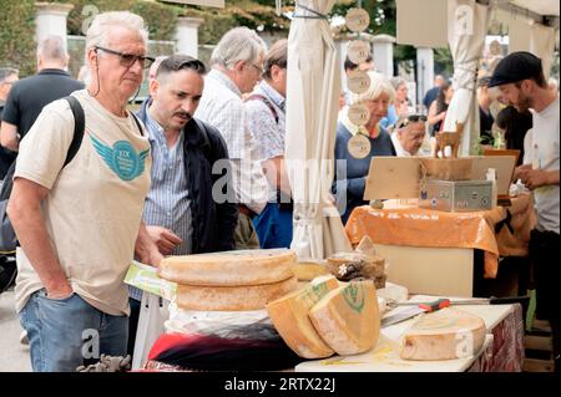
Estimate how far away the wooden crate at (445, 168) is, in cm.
372.5
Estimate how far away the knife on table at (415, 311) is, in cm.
225.0
